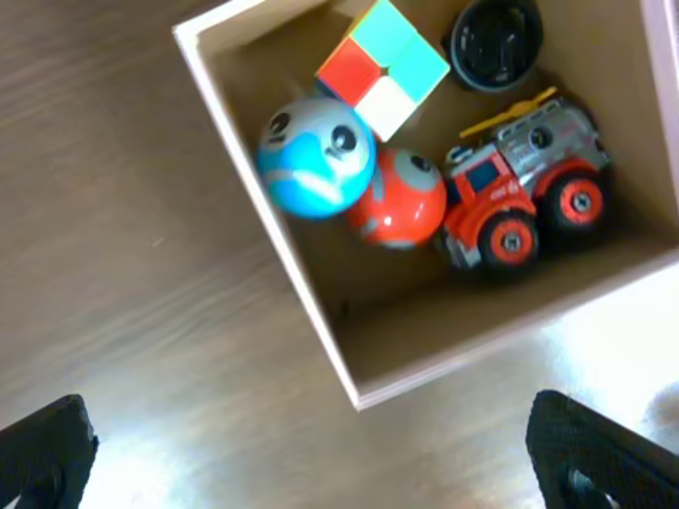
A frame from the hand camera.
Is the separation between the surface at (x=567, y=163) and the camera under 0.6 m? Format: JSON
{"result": true}

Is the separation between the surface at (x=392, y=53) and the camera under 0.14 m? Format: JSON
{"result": false}

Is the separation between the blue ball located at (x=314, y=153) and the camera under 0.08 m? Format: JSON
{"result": false}

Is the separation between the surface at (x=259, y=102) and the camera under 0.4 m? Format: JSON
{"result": true}

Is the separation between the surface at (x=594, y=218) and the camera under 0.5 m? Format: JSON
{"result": true}

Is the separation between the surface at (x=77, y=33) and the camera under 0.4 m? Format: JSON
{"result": true}

